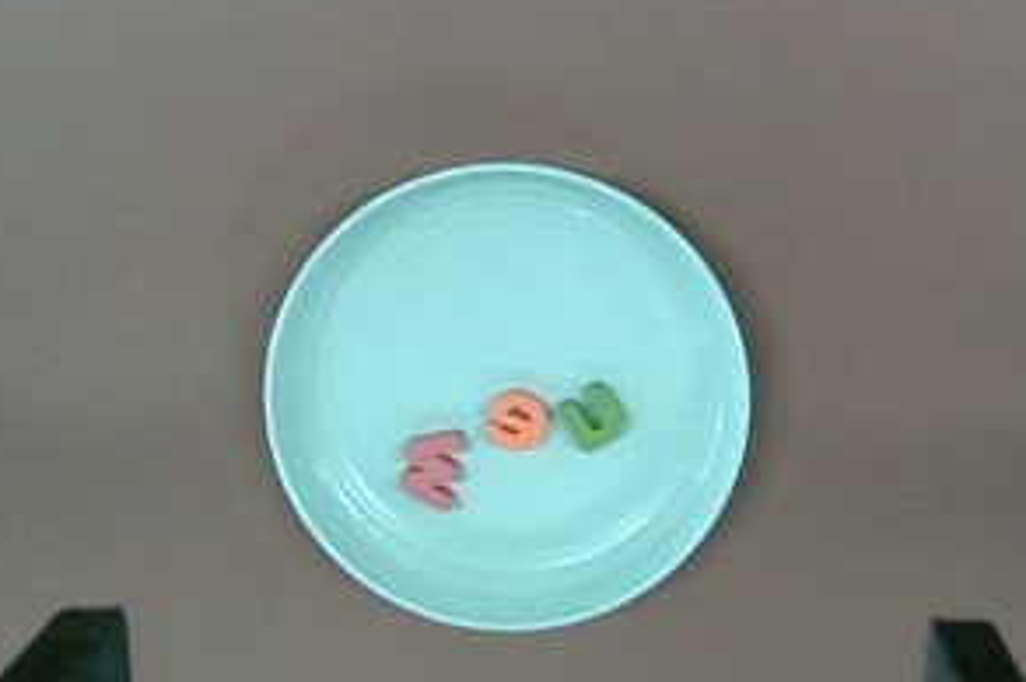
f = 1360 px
Operator: The round mint-green plate less wide than 41 cm?
Robot: Yes
Operator: Could you estimate how far the round mint-green plate is from the camera (cm)? Leave out the unit.
Robot: 56.7
